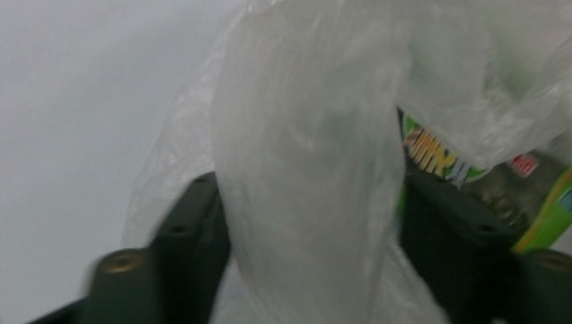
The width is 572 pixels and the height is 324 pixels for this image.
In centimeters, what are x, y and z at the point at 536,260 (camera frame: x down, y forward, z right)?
(1.9, 6.7, 4.8)

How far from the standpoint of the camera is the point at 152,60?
0.587 ft

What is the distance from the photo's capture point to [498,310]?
7.3 cm

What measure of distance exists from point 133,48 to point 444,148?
0.515 ft

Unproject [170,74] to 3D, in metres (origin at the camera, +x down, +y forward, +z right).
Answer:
(-0.043, 0.177, -0.057)

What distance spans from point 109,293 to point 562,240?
0.558 ft

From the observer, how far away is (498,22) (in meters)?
0.181

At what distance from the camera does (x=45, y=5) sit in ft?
0.596

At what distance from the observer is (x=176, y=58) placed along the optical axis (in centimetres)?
18.0

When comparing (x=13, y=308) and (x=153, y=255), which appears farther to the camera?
(x=13, y=308)

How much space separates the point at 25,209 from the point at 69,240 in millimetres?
24

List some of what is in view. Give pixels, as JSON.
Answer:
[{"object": "plastic bag", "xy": [304, 191]}]

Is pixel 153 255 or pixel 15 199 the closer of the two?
pixel 153 255

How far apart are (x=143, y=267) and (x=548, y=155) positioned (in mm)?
172

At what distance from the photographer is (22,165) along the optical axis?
0.517ft

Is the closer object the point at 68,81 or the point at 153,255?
the point at 153,255

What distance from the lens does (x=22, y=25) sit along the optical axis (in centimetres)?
17.7

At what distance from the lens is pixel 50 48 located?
176mm
